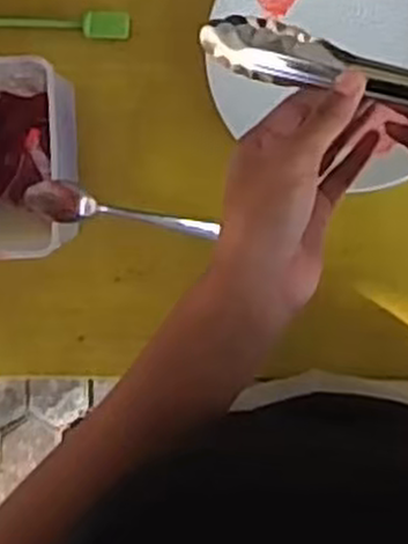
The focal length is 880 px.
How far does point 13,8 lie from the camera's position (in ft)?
2.201

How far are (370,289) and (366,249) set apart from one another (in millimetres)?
30

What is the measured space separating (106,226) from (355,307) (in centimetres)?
19.7

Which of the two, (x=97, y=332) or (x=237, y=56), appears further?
(x=97, y=332)

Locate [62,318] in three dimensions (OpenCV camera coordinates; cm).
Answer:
(-10.6, 3.4, 68.2)

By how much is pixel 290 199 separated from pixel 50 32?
328mm

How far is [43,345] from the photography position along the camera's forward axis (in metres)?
0.687

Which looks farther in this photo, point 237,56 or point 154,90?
point 154,90

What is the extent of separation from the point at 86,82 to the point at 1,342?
0.679 ft

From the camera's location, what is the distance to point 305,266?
0.441 m

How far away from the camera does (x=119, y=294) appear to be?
678 mm

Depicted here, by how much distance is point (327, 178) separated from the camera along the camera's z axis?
0.484 m

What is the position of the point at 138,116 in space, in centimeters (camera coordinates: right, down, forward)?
(-5.1, -11.9, 66.8)

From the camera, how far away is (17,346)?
690 millimetres

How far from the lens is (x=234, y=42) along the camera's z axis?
45.7 cm

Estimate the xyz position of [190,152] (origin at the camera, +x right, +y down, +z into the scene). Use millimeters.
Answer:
(-11, -91, 667)

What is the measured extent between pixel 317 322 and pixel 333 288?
28 mm

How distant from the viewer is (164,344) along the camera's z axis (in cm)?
43.4

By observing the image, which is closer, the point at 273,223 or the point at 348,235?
the point at 273,223

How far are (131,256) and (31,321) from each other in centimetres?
8.9

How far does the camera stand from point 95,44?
661mm
